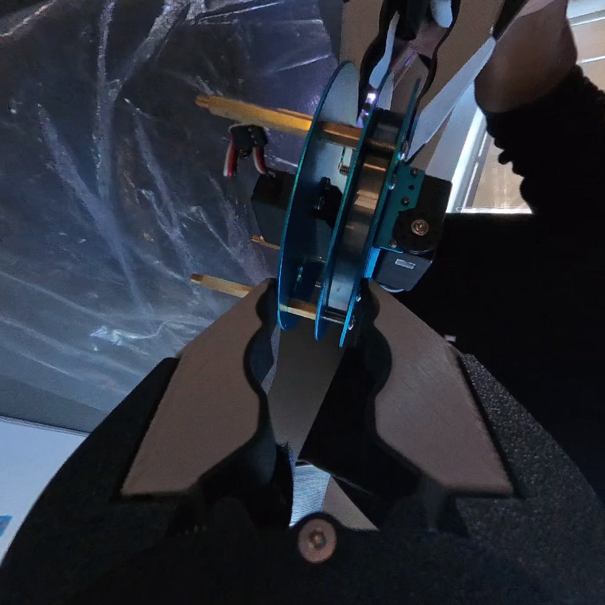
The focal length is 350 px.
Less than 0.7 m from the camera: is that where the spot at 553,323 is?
Yep
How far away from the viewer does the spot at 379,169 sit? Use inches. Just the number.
5.0
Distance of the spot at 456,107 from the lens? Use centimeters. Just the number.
337.3
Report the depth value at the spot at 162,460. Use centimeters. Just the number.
6.7
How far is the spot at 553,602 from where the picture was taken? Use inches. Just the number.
1.7
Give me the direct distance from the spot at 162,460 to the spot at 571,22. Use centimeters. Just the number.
584.6
